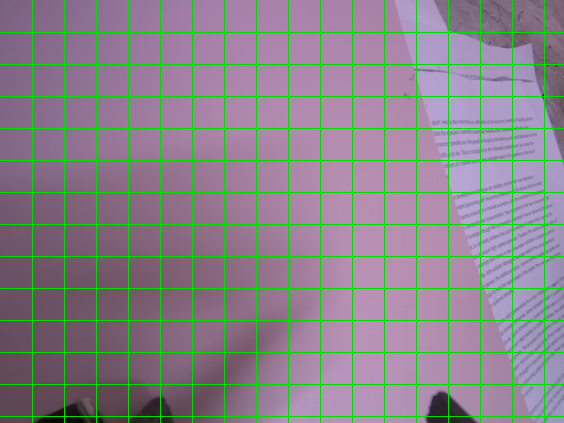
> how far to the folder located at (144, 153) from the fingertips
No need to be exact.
about 9cm
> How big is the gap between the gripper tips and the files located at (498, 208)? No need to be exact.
about 21cm
